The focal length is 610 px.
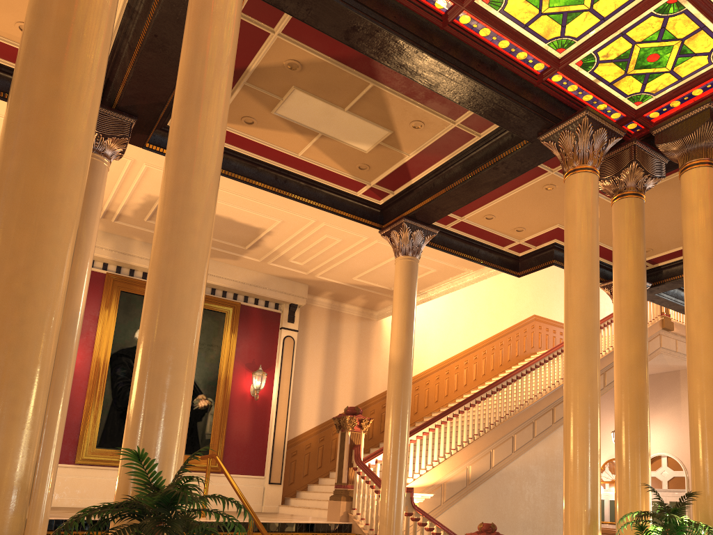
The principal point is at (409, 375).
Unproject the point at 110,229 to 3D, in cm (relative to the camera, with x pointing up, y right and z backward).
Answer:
(256, -520, -1063)

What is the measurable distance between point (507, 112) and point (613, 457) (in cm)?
1375

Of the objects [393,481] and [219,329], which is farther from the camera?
[219,329]

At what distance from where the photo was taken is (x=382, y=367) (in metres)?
14.6

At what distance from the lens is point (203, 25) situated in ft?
13.1

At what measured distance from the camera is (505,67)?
5.98 m

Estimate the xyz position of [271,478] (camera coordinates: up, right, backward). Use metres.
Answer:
(-2.09, -2.65, -12.25)

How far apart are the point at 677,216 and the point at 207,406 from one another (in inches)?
348

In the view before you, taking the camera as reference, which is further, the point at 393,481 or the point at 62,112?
the point at 393,481

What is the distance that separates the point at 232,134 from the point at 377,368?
7.76 meters

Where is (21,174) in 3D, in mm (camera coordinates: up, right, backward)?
(835, -1604, -2518)

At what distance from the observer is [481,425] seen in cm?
1109

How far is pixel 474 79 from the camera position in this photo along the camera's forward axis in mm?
5842

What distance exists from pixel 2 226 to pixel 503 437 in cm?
976

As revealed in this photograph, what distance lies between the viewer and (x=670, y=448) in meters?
16.5

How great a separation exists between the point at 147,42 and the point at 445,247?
17.7 feet

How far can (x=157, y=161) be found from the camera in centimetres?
834

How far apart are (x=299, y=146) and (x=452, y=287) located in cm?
544

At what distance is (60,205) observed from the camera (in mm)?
2592

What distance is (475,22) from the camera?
18.1ft

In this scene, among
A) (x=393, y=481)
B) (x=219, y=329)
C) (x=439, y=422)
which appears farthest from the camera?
(x=219, y=329)

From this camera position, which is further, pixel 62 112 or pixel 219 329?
pixel 219 329

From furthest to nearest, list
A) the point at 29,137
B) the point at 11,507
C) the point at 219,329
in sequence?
the point at 219,329, the point at 29,137, the point at 11,507
